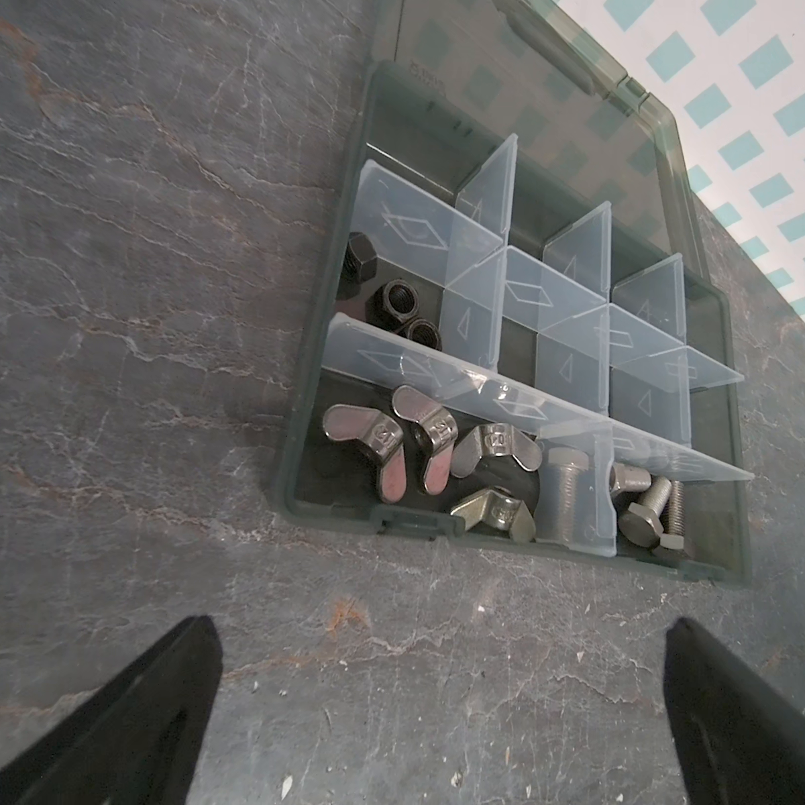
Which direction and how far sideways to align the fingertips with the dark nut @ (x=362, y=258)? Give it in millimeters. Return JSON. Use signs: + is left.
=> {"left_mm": 32}
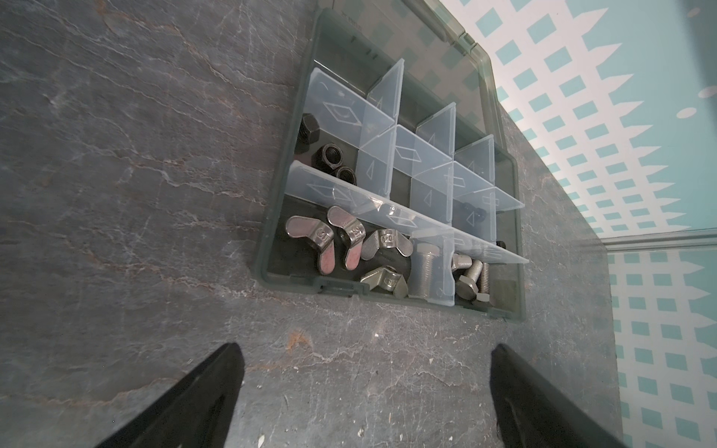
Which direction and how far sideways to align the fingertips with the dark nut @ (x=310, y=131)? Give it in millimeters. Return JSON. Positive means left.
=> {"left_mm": 39}
